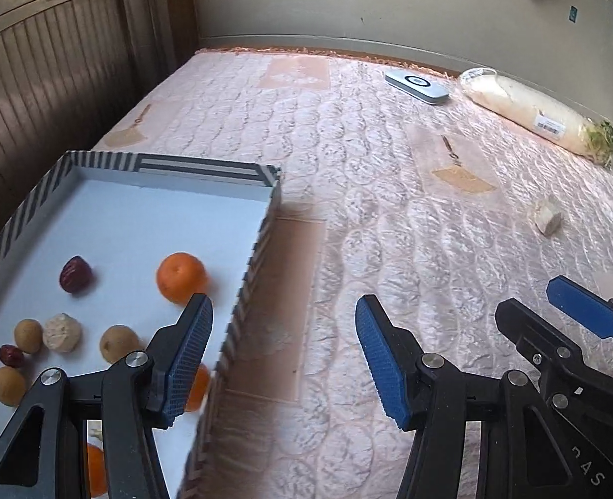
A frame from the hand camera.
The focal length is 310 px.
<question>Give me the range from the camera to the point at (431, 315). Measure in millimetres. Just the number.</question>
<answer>190</answer>
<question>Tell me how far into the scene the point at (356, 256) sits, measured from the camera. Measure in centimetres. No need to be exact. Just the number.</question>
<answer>22</answer>
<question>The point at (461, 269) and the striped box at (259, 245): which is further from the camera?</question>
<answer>point at (461, 269)</answer>
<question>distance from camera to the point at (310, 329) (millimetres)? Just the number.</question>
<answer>181</answer>
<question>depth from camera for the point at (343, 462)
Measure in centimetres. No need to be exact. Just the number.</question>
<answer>13</answer>
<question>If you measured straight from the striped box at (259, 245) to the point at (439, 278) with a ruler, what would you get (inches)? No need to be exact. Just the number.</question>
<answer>5</answer>
